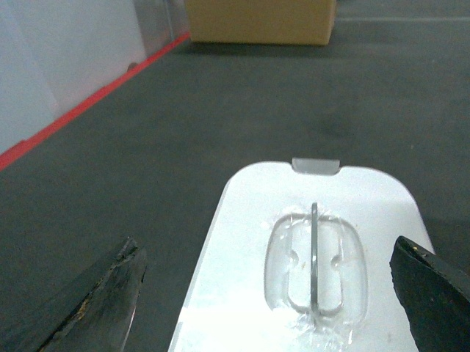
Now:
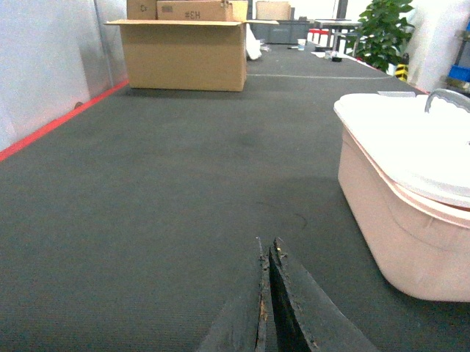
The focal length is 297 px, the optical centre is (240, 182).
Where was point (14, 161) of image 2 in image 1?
[47, 147]
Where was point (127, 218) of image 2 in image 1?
[150, 262]
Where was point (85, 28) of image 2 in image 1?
out of view
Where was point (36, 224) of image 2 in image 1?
[40, 255]
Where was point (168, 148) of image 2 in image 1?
[224, 135]
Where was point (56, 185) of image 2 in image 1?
[79, 188]
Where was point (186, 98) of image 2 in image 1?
[255, 56]
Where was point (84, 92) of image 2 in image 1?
[139, 49]
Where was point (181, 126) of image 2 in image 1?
[244, 99]
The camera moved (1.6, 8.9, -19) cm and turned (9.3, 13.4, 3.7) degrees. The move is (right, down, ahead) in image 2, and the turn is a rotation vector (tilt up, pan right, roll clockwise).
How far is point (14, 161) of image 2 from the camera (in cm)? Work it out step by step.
In image 1: (47, 147)
Lens distortion: small
Corrected for the turn = (47, 147) rotated by (-9.3, -13.4, -3.7) degrees = (-72, 211)
Parallax in x = -72 − 14 = -86 px
Pixels from centre = -72 − 240 = -312 px
Depth = (focal length × move right − pixels from centre × move ahead) / parallax = (297 × 1.6 − (-312) × (-19)) / (-86) = (475.2 − 5928) / (-86) = -5452.8 / (-86) = 63.4 cm
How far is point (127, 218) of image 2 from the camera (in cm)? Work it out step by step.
In image 1: (150, 262)
Lens distortion: small
Corrected for the turn = (150, 262) rotated by (-9.3, -13.4, -3.7) degrees = (66, 338)
Parallax in y = 338 − 218 = 120 px
Pixels from centre = 338 − 182 = 156 px
Depth = (focal length × move down − pixels from centre × move ahead) / parallax = (297 × 8.9 − 156 × (-19)) / 120 = (2643.3 − (-2964)) / 120 = 5607.3 / 120 = 46.7 cm
